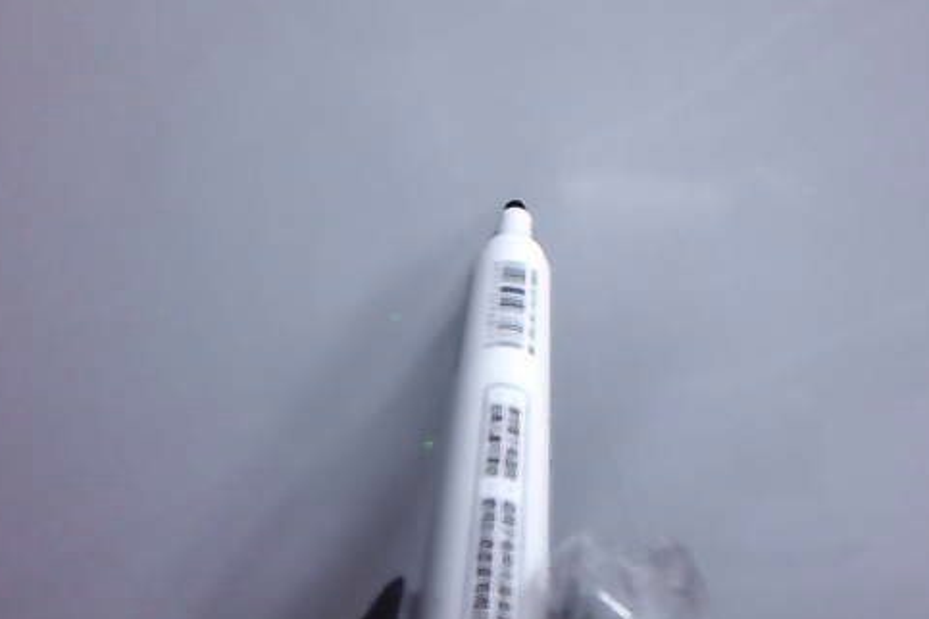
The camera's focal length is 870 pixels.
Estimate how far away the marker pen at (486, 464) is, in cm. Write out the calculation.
Real size ≈ 1.4 cm
Edges: (447, 458), (548, 475)
Apparent size = √((548 − 447)² + (475 − 458)²) = 102 px
Depth = focal length × real size / apparent size = 870 × 1.4 / 102 = 11.9 cm
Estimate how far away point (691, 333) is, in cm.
17.2
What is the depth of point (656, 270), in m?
0.171
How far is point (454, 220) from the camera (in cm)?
17.0
